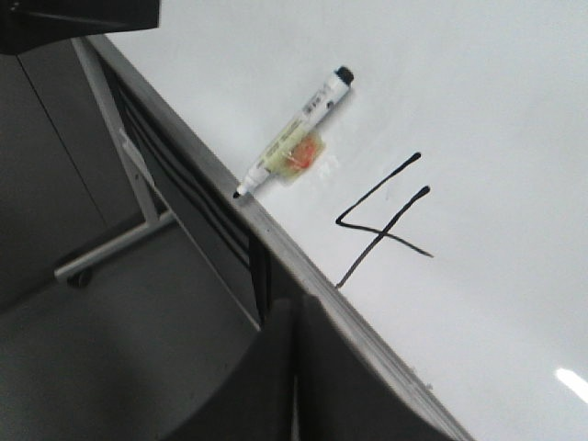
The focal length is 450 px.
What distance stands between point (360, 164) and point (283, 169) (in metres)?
0.06

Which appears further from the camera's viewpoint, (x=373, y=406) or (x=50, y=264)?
(x=50, y=264)

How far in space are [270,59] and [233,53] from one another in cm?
4.5

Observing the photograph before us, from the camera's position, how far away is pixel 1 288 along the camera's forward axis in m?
1.22

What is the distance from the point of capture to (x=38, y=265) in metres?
1.24

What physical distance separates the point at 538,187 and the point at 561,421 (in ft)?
0.41

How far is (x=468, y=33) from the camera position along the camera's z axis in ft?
0.95

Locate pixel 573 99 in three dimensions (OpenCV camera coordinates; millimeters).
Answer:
(154, -62, 254)

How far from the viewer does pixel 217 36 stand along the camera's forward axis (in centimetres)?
42.0

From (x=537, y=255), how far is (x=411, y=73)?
0.14 meters

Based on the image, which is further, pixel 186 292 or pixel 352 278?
pixel 186 292

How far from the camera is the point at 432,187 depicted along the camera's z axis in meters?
0.29

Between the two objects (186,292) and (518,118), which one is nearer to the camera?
(518,118)

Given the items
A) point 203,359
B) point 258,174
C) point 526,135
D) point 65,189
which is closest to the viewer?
point 526,135

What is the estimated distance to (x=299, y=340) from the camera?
0.09 meters

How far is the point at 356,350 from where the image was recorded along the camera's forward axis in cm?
30.2

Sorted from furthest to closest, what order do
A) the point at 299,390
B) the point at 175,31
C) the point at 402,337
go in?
the point at 175,31
the point at 402,337
the point at 299,390

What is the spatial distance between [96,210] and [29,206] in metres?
0.17

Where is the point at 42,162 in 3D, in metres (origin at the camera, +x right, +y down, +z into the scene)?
(-0.577, -0.110, 1.027)

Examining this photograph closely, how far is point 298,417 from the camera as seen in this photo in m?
0.10

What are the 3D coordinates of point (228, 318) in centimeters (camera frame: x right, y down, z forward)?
(-19.8, 30.6, 128.6)

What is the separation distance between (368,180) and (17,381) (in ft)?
4.08

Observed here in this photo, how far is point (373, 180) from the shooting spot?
0.32 meters
